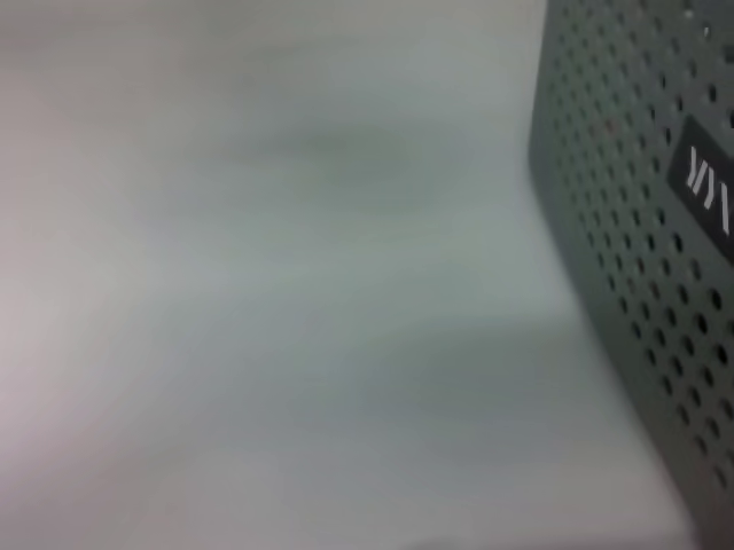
(1) The surface at [593, 123] and the surface at [296, 26]: which is further from the camera?
Solution: surface at [296, 26]
(2) Is the surface at [24, 133] in excess of 0.2m from the lens? Write 1 for yes and 0 for no.
Solution: 1
(3) What's the 3D distance the surface at [569, 201] to the surface at [0, 393] in metres? Leave out the unit.
Solution: 0.226
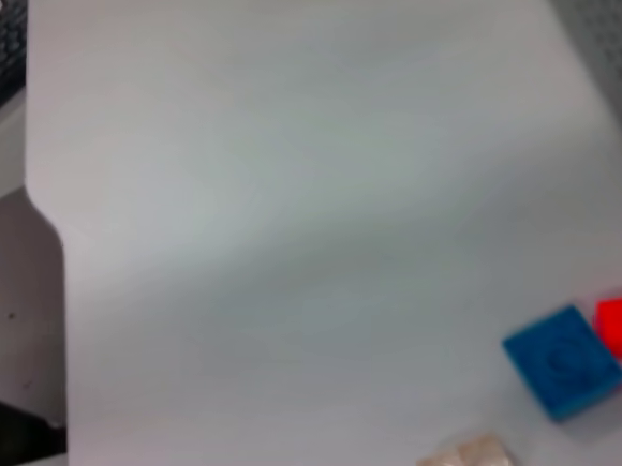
(4) The surface at [277, 64] and the surface at [620, 17]: which is further from the camera?
Solution: surface at [277, 64]
(5) Is the surface at [361, 457] in excess of 0.1m from the lens? Write 1 for yes and 0 for no.
Solution: 1
(6) What's the 3D distance the surface at [277, 64] to the surface at [387, 380] in metres? Leave out the unit.
Solution: 0.195
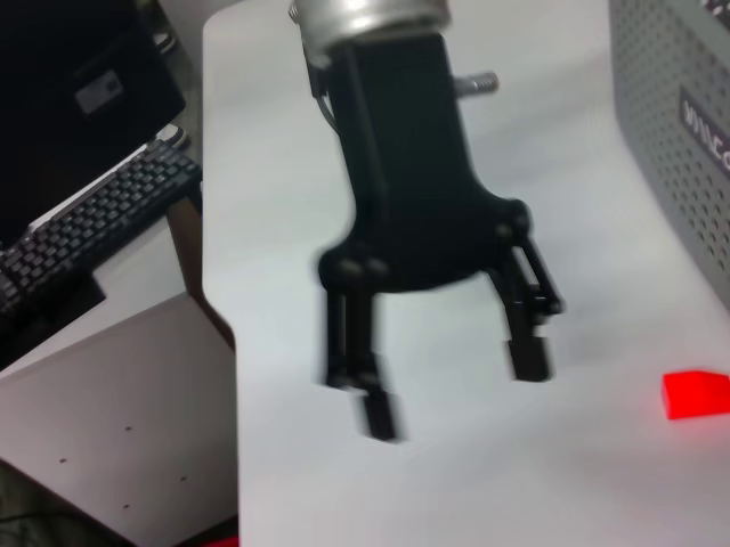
(7) The surface at [246, 147] and the surface at [62, 214]: which is further from the camera?
Solution: surface at [62, 214]
(8) Is the surface at [630, 60] in excess of 0.17m from the lens? Write 1 for yes and 0 for no.
Solution: 1
(9) What's the 3D distance the surface at [408, 482] to the surface at [195, 439] in metres? Leave out the unit.
Solution: 0.727
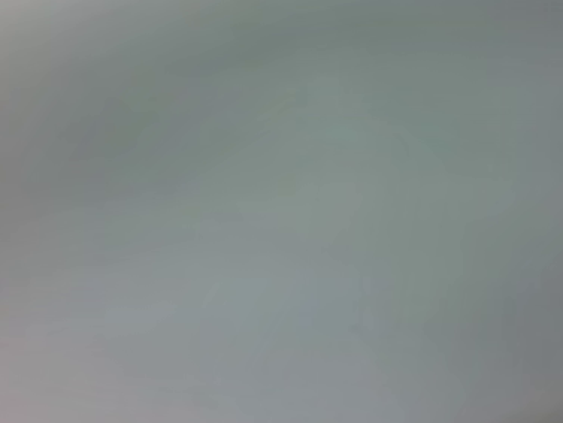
(10) The surface at [341, 375] and the surface at [50, 29]: which is further from the camera?
Solution: surface at [50, 29]
(11) Is the surface at [120, 105] in excess of 0.2m from the lens? Write 1 for yes and 0 for no.
Solution: 1
(12) What's the 3D distance the surface at [153, 174] to the surface at [50, 29] in metres? Leave out the unit.
Solution: 0.055
